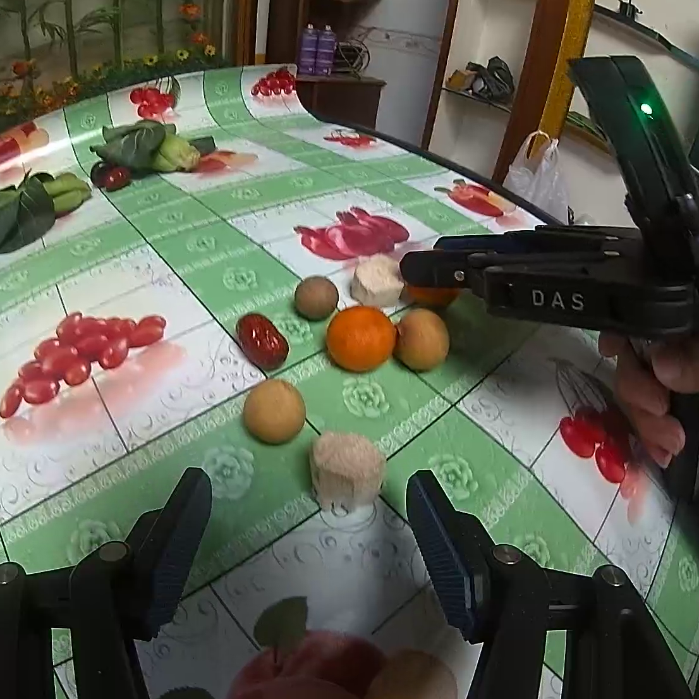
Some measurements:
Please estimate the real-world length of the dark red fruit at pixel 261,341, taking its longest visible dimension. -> Judging from the image, the dark red fruit at pixel 261,341 is about 0.028 metres long.
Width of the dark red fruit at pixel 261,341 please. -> The dark red fruit at pixel 261,341 is approximately 0.018 metres in width.
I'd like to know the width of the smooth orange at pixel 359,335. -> From the image, the width of the smooth orange at pixel 359,335 is estimated at 0.030 metres.
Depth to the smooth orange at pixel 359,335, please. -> By my estimate, the smooth orange at pixel 359,335 is 0.163 metres from the camera.
